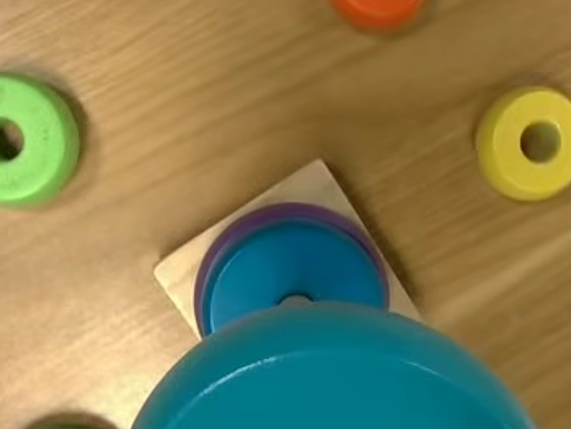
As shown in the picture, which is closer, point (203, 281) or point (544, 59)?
point (203, 281)

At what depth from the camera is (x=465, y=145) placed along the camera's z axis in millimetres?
289

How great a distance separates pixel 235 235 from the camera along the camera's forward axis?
23.7 centimetres

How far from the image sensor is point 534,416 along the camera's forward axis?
29.5 centimetres

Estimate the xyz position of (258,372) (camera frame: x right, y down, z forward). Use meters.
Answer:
(-0.003, 0.020, 0.080)

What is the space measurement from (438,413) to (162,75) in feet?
0.750

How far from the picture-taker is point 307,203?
257mm

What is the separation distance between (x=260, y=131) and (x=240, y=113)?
1.1 cm

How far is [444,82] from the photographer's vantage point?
287mm

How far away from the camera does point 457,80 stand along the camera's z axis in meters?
0.287

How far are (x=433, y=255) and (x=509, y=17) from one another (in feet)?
0.367

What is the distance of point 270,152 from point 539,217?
5.05 inches

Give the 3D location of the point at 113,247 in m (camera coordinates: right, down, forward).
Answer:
(-0.074, 0.015, 0.281)

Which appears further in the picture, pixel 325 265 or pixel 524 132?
pixel 524 132

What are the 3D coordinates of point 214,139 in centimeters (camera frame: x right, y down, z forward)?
(-3.0, -3.2, 28.2)

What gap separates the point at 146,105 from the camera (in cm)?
28.0

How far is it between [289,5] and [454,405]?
0.233 metres

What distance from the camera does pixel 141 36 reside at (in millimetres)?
278

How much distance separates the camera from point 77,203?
27.9 cm

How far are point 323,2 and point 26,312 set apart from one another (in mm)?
185

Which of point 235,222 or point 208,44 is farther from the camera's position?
point 208,44

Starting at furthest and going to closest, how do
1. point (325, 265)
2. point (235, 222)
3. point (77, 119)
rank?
point (77, 119) → point (235, 222) → point (325, 265)

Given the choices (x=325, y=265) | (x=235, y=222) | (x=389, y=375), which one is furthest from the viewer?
(x=235, y=222)
